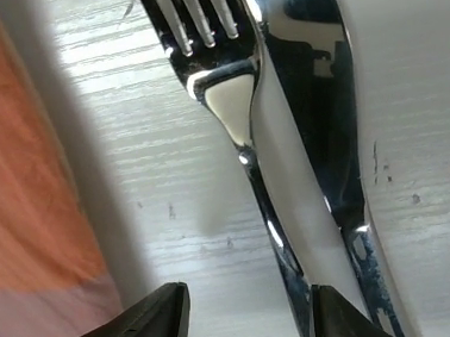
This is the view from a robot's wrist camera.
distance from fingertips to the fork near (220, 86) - 6.5 centimetres
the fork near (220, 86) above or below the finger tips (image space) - above
